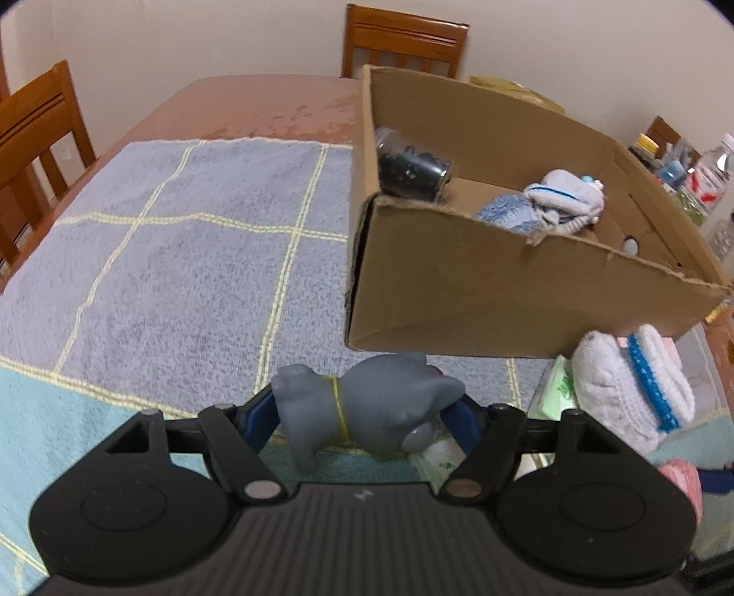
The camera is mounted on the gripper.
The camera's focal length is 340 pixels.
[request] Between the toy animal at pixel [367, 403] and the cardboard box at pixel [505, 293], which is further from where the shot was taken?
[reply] the cardboard box
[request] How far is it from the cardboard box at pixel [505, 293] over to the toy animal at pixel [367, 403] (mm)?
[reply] 79 millimeters
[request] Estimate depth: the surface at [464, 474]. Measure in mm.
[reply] 63 millimeters
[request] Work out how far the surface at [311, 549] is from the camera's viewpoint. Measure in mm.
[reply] 43 millimeters
